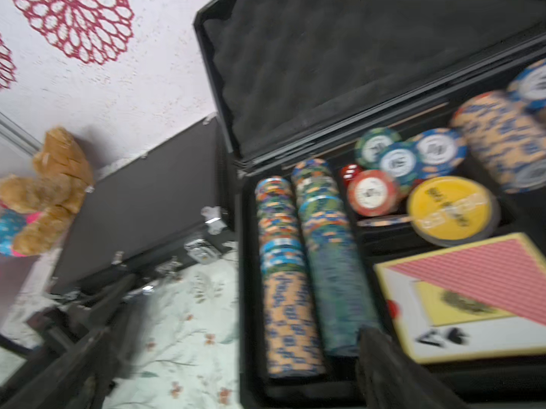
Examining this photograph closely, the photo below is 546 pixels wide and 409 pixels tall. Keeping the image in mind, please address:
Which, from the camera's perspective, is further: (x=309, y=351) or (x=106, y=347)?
(x=309, y=351)

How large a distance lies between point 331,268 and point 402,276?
49 millimetres

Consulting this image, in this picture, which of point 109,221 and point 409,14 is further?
point 109,221

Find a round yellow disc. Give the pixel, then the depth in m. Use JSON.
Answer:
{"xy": [450, 209], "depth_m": 0.216}

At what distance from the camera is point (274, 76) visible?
0.31 metres

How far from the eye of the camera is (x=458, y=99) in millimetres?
255

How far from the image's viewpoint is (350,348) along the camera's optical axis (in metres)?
0.18

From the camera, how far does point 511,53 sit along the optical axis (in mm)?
244

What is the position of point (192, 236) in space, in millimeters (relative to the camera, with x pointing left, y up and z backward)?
(92, -33, -276)

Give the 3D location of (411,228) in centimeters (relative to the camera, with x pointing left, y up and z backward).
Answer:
(-11.2, -1.8, -23.0)

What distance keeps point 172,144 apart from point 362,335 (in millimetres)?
393

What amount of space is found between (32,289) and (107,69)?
0.45 metres

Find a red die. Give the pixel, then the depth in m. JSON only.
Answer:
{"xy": [349, 171], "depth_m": 0.272}

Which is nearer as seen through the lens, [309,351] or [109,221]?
[309,351]

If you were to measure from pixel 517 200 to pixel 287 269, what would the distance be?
180 millimetres

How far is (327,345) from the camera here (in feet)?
0.61

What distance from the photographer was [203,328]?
0.896ft

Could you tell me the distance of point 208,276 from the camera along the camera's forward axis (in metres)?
0.31

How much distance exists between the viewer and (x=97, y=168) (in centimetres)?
66.4
